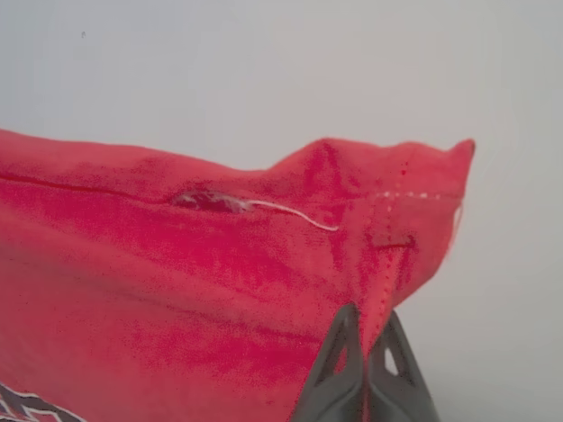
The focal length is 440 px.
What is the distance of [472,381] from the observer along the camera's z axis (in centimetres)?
53.3

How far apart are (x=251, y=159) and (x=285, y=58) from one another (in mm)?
117

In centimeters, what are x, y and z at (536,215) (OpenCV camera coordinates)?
(24.3, 0.3, 39.4)

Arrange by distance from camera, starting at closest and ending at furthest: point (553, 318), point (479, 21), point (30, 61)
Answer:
1. point (479, 21)
2. point (553, 318)
3. point (30, 61)

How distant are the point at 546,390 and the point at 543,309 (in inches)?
5.17

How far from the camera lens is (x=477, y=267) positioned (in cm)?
44.9

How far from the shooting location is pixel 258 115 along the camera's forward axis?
472 mm

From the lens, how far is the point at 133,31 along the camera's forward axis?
19.02 inches

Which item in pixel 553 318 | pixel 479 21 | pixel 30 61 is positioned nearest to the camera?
pixel 479 21

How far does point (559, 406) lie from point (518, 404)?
0.164ft

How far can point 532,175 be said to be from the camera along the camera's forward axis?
37.8cm

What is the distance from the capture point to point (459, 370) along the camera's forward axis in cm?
53.2

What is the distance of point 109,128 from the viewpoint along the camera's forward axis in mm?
562

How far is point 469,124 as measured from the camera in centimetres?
38.2

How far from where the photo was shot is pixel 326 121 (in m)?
0.44

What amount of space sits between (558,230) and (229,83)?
0.35 metres

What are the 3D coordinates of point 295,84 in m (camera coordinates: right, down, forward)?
(0.015, -0.120, 0.437)

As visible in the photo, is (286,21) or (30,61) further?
(30,61)

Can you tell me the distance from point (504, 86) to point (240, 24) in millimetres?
245

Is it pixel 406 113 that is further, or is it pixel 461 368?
pixel 461 368

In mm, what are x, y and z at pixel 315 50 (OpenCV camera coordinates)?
(32, -145, 413)

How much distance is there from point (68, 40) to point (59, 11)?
1.14 inches

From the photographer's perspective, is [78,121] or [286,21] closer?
[286,21]
